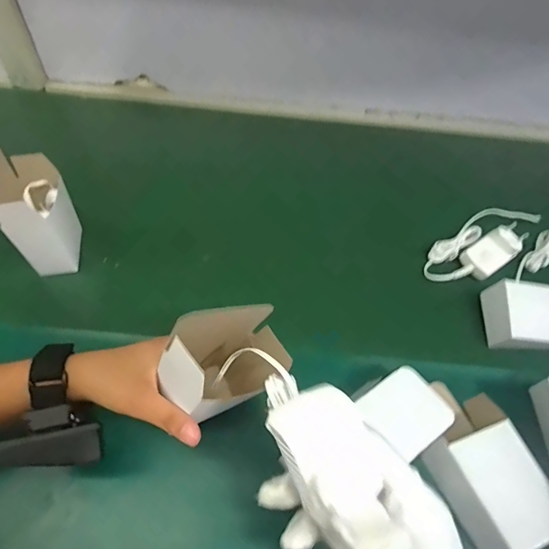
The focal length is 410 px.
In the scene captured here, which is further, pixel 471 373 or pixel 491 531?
pixel 471 373

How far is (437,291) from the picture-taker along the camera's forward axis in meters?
0.54

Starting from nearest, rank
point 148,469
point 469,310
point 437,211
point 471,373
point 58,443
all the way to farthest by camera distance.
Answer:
point 58,443, point 148,469, point 471,373, point 469,310, point 437,211

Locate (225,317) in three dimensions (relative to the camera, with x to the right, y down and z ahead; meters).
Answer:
(-0.029, 0.026, 0.243)

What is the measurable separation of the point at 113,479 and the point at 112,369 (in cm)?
13.5

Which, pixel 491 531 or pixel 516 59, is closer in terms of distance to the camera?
pixel 491 531

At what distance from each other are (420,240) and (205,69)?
44.8 centimetres

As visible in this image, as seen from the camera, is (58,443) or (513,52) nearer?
(58,443)

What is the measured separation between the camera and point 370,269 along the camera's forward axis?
585 mm

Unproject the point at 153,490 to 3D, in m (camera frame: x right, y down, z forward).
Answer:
(-0.111, 0.199, 0.361)

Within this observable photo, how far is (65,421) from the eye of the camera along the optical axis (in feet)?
0.90

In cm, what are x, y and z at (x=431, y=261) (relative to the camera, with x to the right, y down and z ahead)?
(19.2, -1.6, 50.9)

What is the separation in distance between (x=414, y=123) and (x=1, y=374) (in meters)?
0.66

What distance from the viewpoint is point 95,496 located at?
35.0 cm

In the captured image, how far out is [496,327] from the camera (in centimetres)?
44.7

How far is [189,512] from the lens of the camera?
355mm

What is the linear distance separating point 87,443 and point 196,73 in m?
0.61

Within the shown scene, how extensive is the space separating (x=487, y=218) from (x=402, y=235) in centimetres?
10.5

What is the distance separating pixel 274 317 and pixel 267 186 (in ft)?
0.72

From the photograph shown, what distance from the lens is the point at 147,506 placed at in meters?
0.35

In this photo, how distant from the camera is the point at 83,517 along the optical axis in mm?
342

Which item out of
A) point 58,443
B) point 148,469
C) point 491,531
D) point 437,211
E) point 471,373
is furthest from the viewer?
point 437,211

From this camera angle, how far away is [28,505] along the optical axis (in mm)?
332
